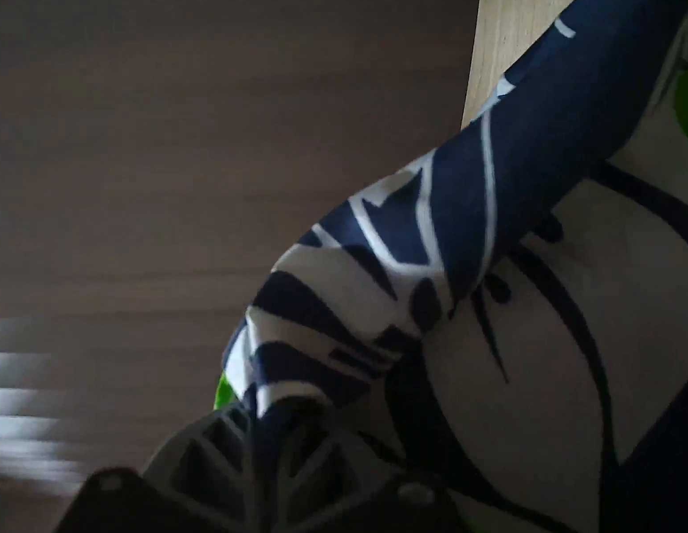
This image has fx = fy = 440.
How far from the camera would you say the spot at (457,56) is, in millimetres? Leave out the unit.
858
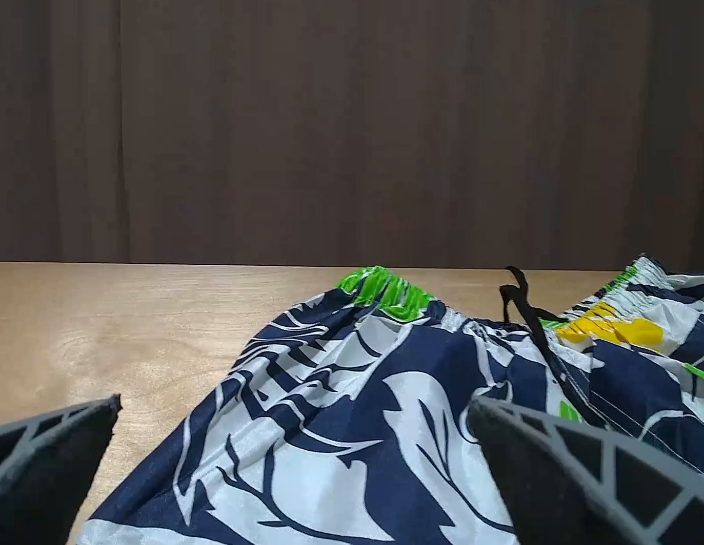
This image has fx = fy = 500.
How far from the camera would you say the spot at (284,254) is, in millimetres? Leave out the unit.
1039
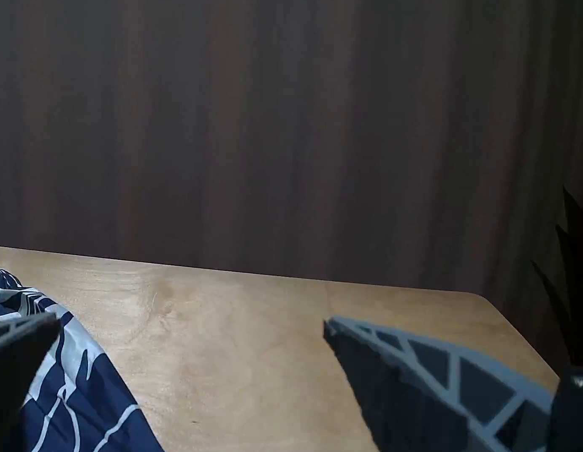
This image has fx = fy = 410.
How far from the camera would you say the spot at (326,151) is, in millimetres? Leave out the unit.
952
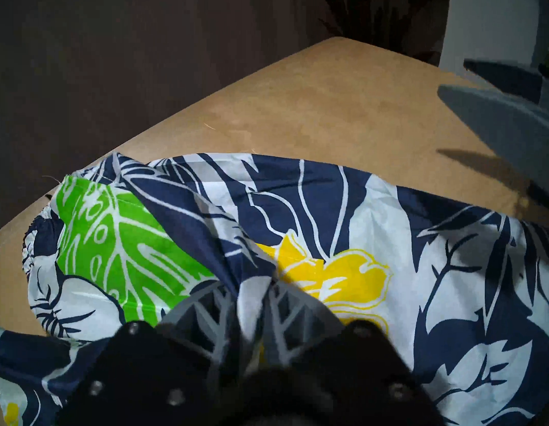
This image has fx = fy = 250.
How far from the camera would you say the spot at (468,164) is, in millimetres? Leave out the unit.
242
